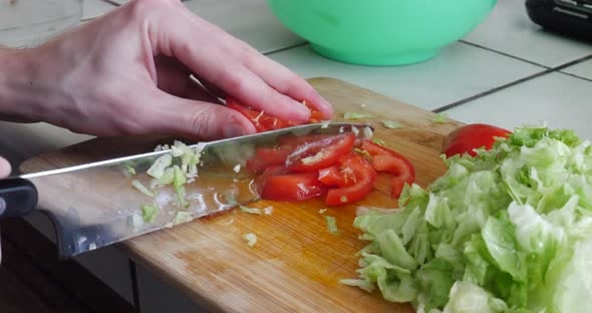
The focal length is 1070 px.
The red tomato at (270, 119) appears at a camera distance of 24.4 in.
